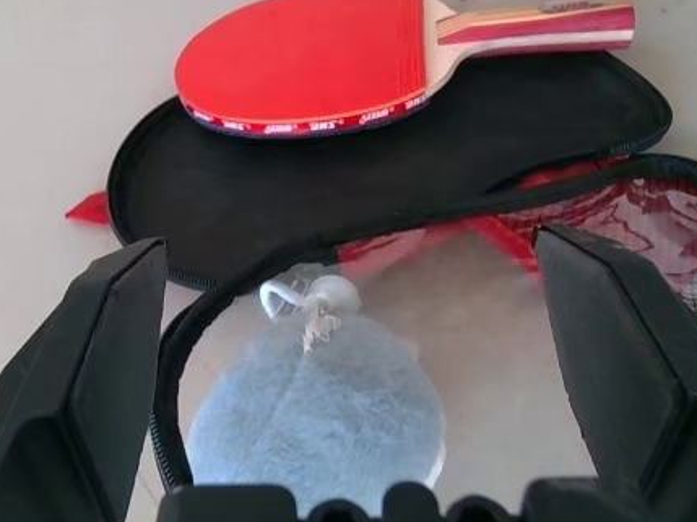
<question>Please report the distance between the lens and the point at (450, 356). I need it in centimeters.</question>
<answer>Around 26.7cm</answer>
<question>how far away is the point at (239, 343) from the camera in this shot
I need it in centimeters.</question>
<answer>Around 27.6cm</answer>
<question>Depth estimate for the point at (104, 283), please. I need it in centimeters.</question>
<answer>Around 9.7cm</answer>
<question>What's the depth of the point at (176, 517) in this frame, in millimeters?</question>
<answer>Around 62mm</answer>
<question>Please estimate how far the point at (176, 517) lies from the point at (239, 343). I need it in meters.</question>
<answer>Around 0.216m</answer>
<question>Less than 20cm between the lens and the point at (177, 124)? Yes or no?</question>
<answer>No</answer>
